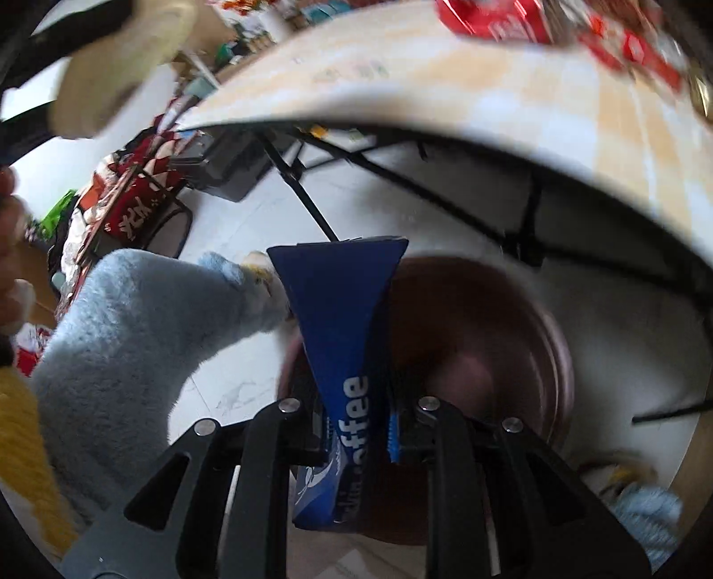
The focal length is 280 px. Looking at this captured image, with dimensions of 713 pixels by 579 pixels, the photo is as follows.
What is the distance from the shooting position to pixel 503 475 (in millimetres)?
50

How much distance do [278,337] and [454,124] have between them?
669mm

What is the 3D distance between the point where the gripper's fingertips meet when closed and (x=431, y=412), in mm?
61

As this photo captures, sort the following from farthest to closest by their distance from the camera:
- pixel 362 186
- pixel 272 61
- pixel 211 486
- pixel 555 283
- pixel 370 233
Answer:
pixel 362 186 > pixel 370 233 > pixel 555 283 > pixel 272 61 > pixel 211 486

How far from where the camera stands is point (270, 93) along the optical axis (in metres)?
0.216

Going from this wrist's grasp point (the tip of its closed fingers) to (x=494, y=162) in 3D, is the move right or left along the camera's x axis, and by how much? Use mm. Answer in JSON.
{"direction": "right", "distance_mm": 54}

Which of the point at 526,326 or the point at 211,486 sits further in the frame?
the point at 526,326

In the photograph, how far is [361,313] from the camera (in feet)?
0.235

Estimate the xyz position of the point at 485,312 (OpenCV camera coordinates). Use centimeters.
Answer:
(13.8, 2.9, 27.0)

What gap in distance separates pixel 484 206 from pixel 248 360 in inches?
29.23

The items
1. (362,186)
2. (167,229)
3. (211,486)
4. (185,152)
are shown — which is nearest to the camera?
(211,486)

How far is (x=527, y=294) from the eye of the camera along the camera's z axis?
20.1cm

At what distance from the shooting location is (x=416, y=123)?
0.349ft

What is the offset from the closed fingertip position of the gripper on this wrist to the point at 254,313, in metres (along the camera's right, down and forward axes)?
(-0.190, 0.014, 0.348)

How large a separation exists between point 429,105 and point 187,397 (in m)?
0.961

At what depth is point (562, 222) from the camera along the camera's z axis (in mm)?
516

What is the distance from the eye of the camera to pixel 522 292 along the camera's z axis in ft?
0.670

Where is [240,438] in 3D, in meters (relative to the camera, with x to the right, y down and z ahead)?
(-0.034, 0.045, 0.065)

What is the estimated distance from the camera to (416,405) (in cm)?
7.6

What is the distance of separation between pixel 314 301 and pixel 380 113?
10.7 cm

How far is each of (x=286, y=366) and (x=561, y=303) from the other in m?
0.550

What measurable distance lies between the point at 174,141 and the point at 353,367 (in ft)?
6.146

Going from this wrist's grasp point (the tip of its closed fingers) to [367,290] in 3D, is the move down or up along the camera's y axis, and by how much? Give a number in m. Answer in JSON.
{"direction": "up", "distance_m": 0.035}

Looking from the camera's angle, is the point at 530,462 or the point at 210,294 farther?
the point at 210,294

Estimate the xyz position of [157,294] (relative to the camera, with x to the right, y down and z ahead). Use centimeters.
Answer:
(-23.8, 1.0, 26.4)

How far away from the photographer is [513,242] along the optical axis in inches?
9.96

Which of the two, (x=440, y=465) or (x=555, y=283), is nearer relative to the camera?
(x=440, y=465)
